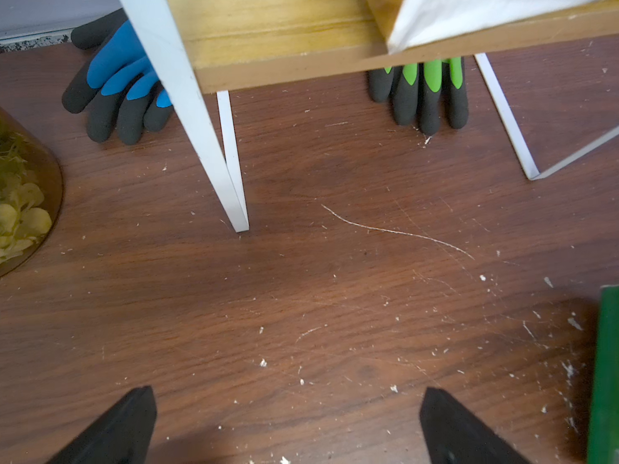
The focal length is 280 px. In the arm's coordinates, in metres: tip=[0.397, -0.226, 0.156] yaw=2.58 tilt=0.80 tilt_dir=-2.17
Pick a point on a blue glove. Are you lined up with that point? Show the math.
Blue glove: at (116, 83)
Going straight down, the gripper lands at: (275, 362)
Error right in the image ≈ -0.149 m
Error up in the image ≈ 0.228 m
Image right, in the arm's axes = (cos(yaw), sin(yaw)) = (cos(2.58), sin(2.58)) = (-0.846, 0.533)
Image up, in the arm's axes = (-sin(yaw), cos(yaw)) = (-0.533, -0.846)
Move = error right × image right + error up × image up = -0.149 × (-0.846, 0.533) + 0.228 × (-0.533, -0.846) = (0.005, -0.272) m
Target = tip + move = (0.397, -0.226) + (0.005, -0.272) = (0.402, -0.498) m
Length of the move = √(0.005² + (-0.272)²) = 0.272 m
Lined up (within 0.02 m)? 0.272 ≥ 0.02, so no
